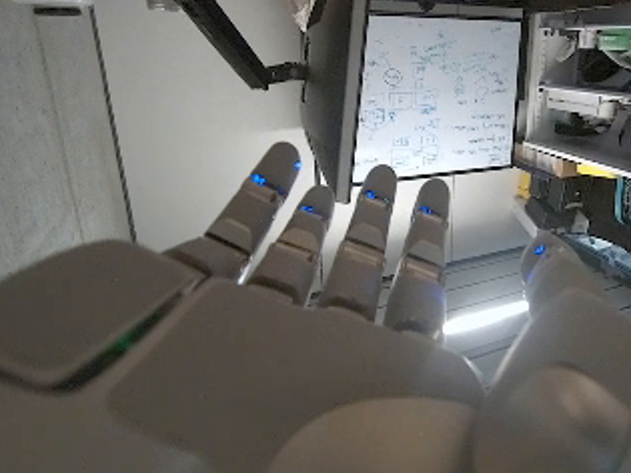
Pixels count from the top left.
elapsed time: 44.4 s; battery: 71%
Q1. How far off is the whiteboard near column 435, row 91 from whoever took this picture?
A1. About 7.3 ft.

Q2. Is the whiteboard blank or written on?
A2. Written on

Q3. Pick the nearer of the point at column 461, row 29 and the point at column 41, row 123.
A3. The point at column 41, row 123.

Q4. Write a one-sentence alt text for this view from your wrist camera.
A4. A grey robotic hand with small blue lights on its fingers reaches out in a room with a whiteboard and shelves.

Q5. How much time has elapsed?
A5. 44.4 s

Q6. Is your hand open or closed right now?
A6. Your hand is open, with the fingers extended.

